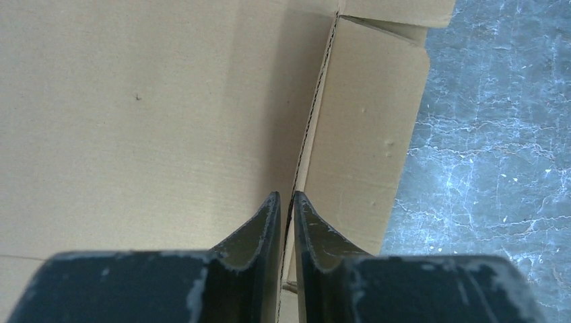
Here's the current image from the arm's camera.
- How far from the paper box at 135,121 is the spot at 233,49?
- 81 millimetres
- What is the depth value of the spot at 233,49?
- 185 millimetres
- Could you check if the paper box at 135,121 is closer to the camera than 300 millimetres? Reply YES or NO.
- YES
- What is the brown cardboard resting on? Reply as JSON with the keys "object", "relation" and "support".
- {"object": "brown cardboard", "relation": "on", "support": "blue-grey marbled surface"}
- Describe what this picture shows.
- A dark gripper is positioned at the edge of a brown cardboard box with folded flaps, with a blue-grey marbled surface visible on the right.
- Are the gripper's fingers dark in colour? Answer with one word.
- Yes
